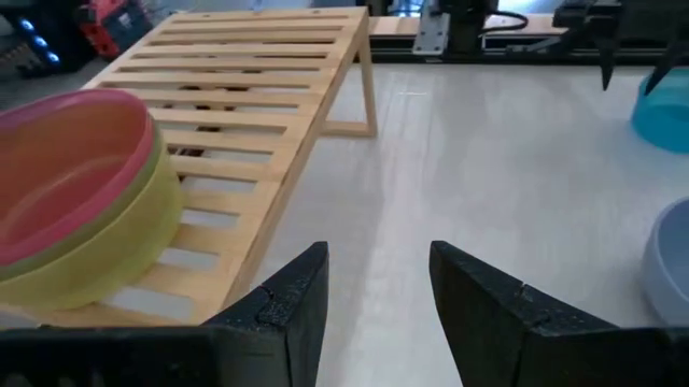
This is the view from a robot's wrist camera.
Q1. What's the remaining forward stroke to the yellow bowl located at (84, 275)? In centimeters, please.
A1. 4.3 cm

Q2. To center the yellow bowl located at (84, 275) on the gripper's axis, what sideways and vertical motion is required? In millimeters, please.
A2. Left 135 mm and down 35 mm

